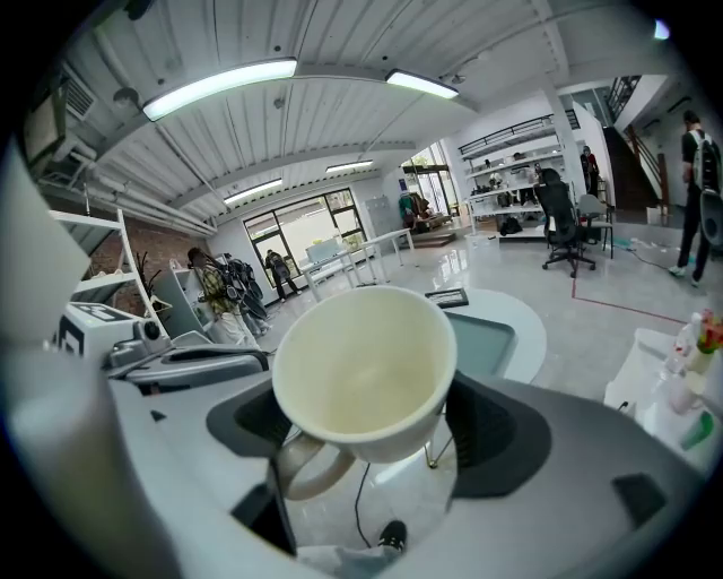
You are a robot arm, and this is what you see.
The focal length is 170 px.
Please tell me the depth of pixel column 377, row 373 as seen from the camera. (in inches) Roughly is fine.
4 inches
I need to know which of pixel column 495, row 364 and pixel column 375, row 270 is farther from the camera.
pixel column 375, row 270
Verify: the cup located at column 365, row 372 has smaller depth from the camera than pixel column 479, row 316. Reply YES or NO.
YES
